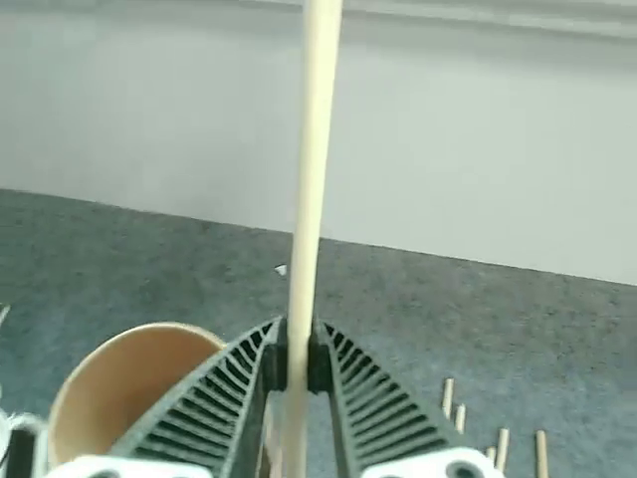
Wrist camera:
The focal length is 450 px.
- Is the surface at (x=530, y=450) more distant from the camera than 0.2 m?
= Yes
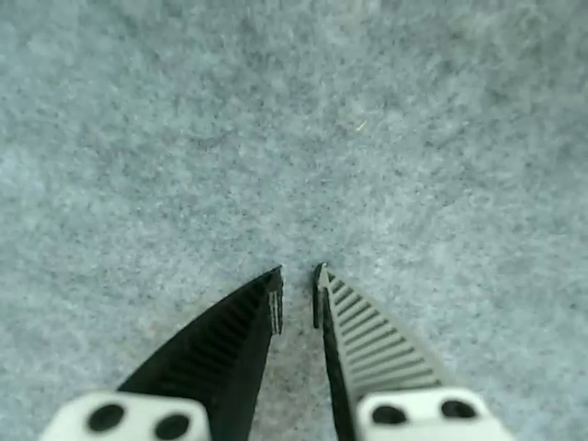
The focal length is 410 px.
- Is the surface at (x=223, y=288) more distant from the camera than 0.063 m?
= Yes
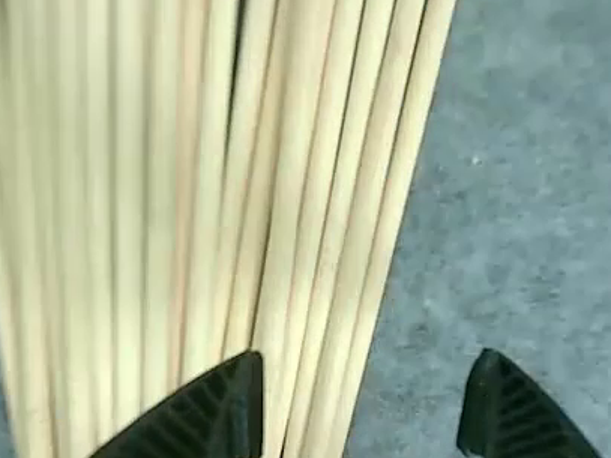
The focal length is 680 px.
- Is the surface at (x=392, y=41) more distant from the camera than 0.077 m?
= Yes
